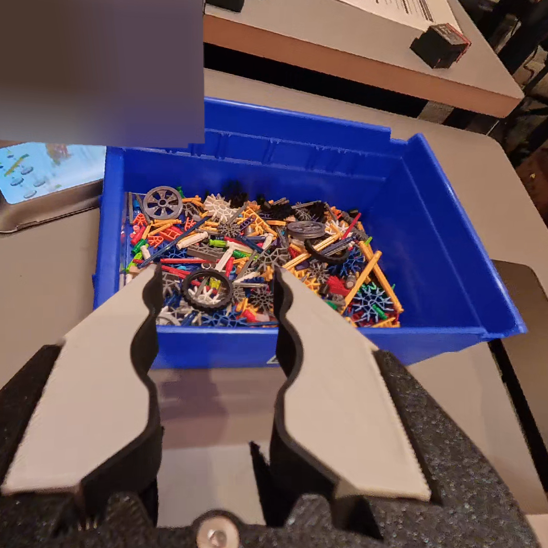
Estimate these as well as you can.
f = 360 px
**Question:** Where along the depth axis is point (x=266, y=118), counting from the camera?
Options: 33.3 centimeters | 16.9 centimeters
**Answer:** 33.3 centimeters

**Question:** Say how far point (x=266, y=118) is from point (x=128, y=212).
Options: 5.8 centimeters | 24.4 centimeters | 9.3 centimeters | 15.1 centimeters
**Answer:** 15.1 centimeters

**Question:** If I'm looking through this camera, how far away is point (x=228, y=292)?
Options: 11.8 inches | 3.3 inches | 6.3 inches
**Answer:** 11.8 inches

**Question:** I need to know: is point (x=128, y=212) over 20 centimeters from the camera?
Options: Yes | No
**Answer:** Yes

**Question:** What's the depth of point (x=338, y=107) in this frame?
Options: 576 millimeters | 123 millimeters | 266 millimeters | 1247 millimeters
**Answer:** 576 millimeters

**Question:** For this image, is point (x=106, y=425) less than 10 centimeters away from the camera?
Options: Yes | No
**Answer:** Yes

